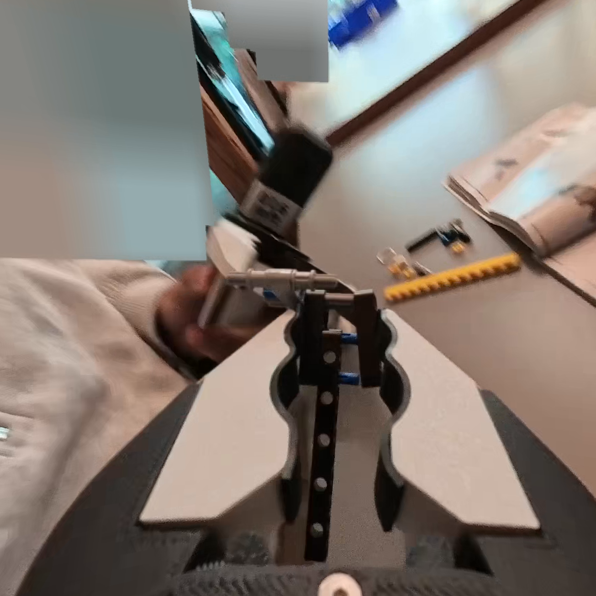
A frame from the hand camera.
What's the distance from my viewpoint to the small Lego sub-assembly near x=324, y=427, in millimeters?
Estimated at 133mm.
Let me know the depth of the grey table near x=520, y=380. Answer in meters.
Roughly 0.180m from the viewpoint.
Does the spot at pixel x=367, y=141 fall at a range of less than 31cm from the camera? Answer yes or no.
No
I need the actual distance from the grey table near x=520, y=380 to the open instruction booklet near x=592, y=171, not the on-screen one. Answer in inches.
I get 6.0in.
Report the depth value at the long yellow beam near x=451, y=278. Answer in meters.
The depth is 0.265m.
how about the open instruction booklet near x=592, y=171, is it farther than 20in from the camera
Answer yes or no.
No
